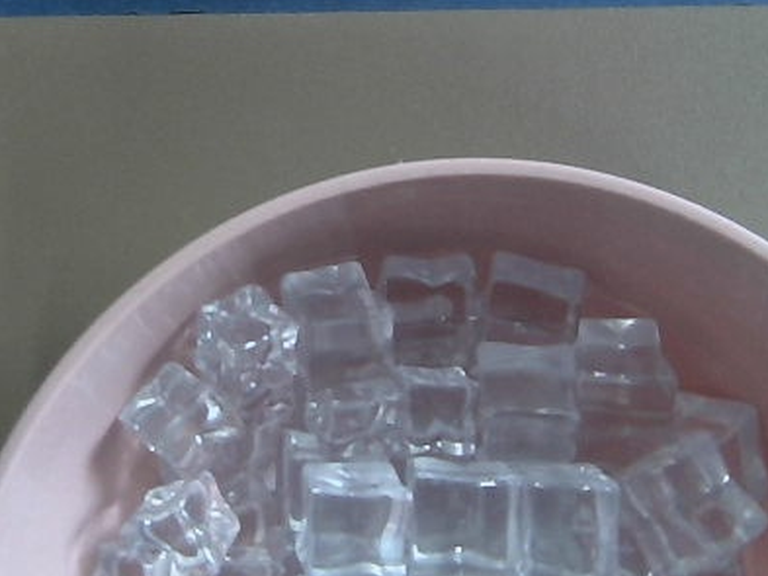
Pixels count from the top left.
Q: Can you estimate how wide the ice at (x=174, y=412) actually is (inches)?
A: 0.7 inches
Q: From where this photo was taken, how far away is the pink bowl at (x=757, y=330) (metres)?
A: 0.195 metres
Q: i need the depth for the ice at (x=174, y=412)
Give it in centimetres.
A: 21.5 centimetres
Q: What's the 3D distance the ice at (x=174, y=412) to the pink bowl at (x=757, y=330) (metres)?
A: 0.132 metres
